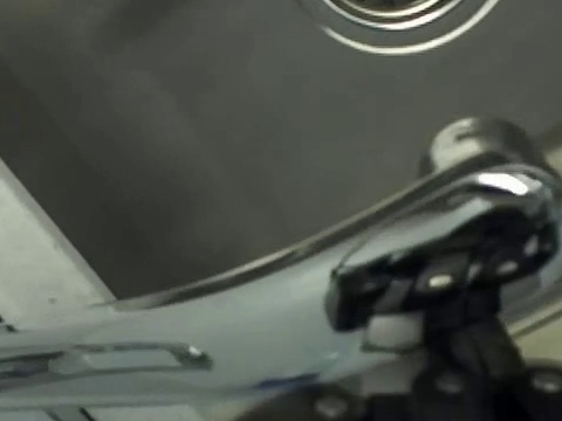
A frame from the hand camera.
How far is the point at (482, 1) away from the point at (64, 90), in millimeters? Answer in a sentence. The point at (64, 90) lies at a distance from the point at (482, 1) of about 211 mm.
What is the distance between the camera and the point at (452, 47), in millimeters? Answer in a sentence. The estimated depth of the point at (452, 47) from the camera is 437 mm.
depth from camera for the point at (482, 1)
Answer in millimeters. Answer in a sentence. Along the camera's viewing axis, the point at (482, 1) is 429 mm out.
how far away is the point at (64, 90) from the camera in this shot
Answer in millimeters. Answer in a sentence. The point at (64, 90) sits 421 mm from the camera.
